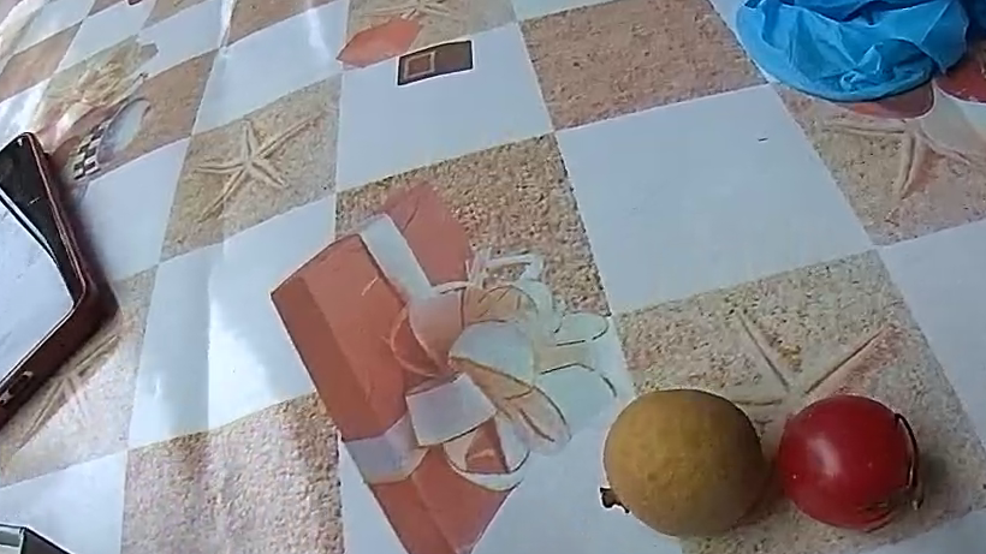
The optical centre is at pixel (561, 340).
Estimate the camera-relative 3D coordinates of the dark phone. Units: millimetres. Axes: x right, y down, z forward. Answer: [-189, -22, 198]
